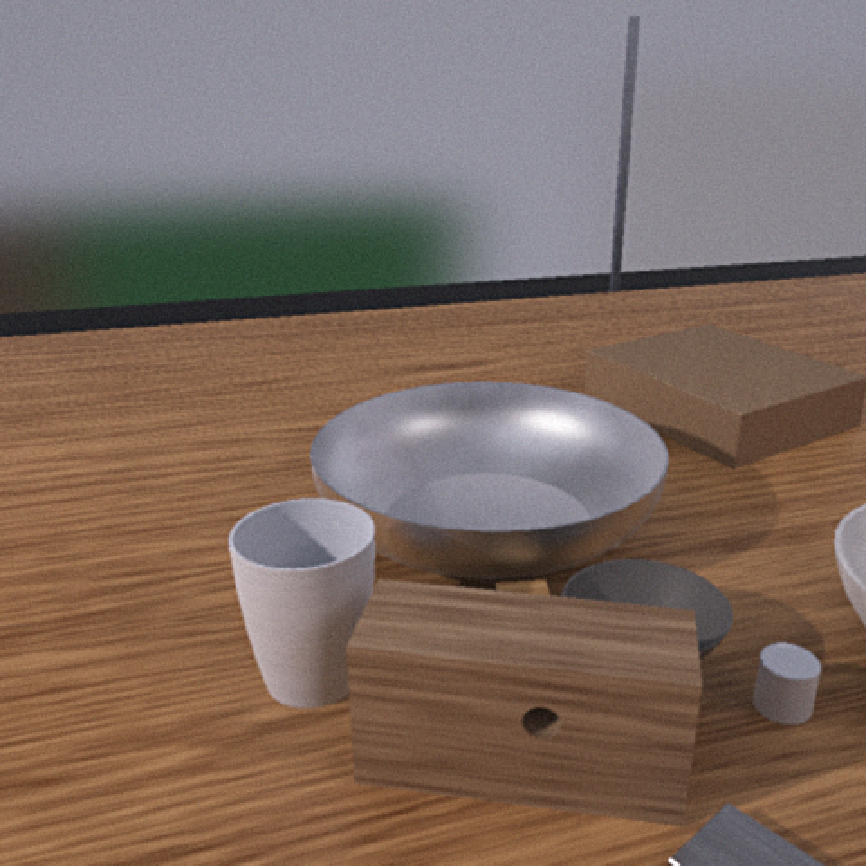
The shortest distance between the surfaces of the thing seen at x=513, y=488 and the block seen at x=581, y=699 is 0.080 m.
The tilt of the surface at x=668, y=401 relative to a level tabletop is 90 deg.
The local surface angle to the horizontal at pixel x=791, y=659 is 0 deg.
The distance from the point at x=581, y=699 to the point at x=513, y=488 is 0.327 m.
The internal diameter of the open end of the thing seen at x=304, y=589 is 0.071 m.
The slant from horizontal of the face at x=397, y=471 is 32 deg.
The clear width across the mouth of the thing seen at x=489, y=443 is 0.245 m.
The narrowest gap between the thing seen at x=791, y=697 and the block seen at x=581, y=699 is 0.052 m.
